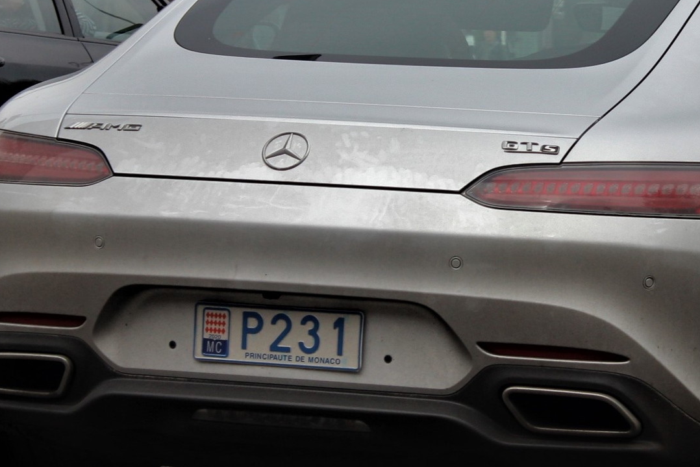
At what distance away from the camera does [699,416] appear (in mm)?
4237

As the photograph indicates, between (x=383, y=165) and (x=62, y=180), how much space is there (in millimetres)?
720

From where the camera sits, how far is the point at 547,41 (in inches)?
183

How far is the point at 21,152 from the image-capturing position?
4.64 meters

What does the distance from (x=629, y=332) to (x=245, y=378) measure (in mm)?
790

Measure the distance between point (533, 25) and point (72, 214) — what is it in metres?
1.10

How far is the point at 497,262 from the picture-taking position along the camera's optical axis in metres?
4.15

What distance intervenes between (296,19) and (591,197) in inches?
40.5

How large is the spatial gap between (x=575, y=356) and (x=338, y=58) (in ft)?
3.04

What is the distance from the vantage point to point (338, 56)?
4.69 metres

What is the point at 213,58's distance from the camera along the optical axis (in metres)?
4.74

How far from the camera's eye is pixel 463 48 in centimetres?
468

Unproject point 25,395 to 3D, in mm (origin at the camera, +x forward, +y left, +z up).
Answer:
(4596, 687, -343)

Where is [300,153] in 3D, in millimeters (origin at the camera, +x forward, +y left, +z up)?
(4327, 99, 162)

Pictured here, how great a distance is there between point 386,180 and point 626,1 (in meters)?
0.87

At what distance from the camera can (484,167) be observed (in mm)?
4201

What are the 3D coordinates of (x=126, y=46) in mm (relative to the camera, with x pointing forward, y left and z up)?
(4920, 513, 430)

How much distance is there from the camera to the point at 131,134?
4.50 m
